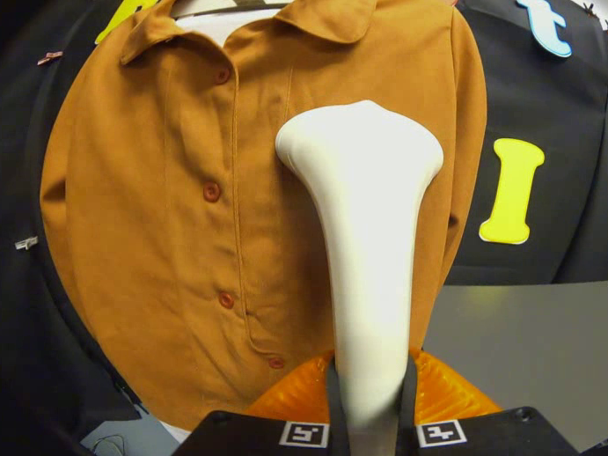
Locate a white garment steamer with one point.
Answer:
(363, 190)

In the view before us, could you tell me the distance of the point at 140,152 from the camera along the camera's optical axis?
20.4 cm

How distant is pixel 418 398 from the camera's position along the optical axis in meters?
0.082

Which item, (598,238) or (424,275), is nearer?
(424,275)

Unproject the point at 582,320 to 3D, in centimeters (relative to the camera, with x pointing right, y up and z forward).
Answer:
(33.1, -13.9, 21.1)

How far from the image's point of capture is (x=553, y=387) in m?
0.134

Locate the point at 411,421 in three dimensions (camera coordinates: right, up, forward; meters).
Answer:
(0.029, -0.072, 0.067)

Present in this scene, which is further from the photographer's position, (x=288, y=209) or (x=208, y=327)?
(x=208, y=327)

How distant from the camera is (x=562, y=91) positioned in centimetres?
44.4

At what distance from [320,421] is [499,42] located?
2.720 feet

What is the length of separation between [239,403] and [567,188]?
90.6 centimetres

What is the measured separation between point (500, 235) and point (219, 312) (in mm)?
686

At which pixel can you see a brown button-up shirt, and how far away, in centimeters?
[174, 199], 21.0 centimeters

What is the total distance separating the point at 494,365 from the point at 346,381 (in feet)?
0.585

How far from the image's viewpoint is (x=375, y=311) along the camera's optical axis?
104 mm

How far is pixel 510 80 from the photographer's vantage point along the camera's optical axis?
0.471 metres

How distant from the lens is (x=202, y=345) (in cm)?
24.0

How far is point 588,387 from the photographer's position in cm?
11.5

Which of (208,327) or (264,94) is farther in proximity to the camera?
(208,327)
